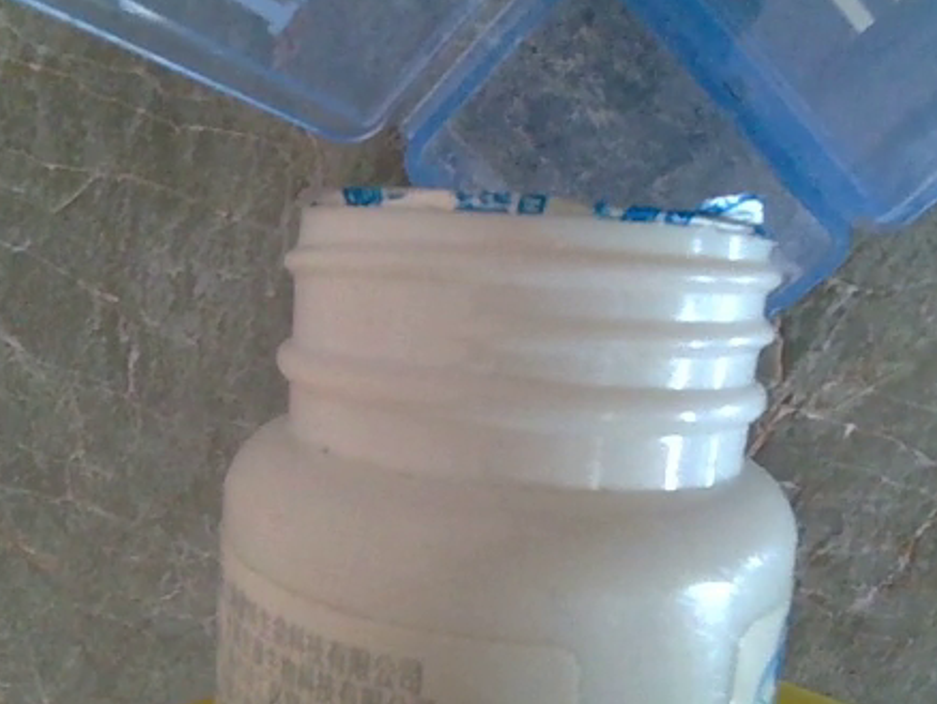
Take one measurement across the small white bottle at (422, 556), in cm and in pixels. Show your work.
Real span: about 4.3 cm
Edges: (220, 549), (793, 570)
Apparent span = sqrt((793 - 220)^2 + (570 - 549)^2) = 573 px
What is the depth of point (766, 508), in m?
0.062
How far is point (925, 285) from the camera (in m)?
0.103
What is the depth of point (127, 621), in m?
0.160
